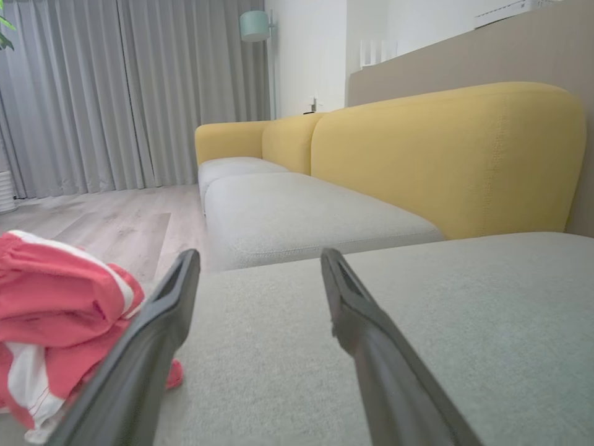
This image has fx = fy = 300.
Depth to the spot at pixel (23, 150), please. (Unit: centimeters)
290.0 centimeters

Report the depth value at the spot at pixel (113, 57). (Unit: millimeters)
3010 millimeters

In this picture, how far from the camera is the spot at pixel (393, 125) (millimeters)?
1050 millimeters

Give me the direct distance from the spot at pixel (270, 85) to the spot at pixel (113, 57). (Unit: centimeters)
172.2 centimeters

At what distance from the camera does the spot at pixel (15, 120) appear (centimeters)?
281.5 centimeters

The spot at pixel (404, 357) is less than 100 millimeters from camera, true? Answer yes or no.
yes

